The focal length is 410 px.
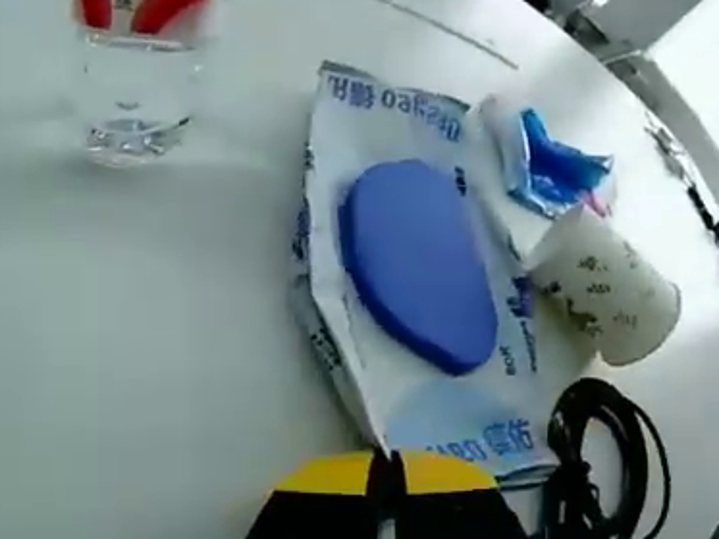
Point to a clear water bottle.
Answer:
[143,16]

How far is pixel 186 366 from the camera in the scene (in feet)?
0.393

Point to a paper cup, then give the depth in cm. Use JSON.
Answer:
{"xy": [604, 285], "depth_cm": 17.6}

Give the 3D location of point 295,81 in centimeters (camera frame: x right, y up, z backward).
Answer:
(-3.7, 10.8, -21.6)

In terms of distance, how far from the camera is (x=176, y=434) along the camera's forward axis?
0.355 feet

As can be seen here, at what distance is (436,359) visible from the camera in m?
0.157

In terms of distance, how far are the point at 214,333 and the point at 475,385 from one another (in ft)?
0.348

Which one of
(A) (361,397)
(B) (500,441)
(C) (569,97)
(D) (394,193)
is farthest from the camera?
(C) (569,97)

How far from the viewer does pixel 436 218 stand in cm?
19.0

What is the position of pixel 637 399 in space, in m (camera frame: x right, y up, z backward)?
(0.195, -0.091, -0.229)

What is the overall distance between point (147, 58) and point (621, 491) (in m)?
0.304

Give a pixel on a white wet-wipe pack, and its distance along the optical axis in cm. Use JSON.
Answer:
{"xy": [421, 266], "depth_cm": 17.1}

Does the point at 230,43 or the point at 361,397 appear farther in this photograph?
the point at 230,43

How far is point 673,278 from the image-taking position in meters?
0.387

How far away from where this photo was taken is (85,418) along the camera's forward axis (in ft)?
0.315

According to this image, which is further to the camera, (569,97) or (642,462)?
(569,97)

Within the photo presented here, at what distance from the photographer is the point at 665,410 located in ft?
0.808

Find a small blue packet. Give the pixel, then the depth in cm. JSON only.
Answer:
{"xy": [556, 160], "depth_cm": 28.5}

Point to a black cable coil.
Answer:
(608,459)

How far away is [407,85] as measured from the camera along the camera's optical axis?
273mm

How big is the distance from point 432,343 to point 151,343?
103 millimetres

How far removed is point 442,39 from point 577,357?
1.072 ft
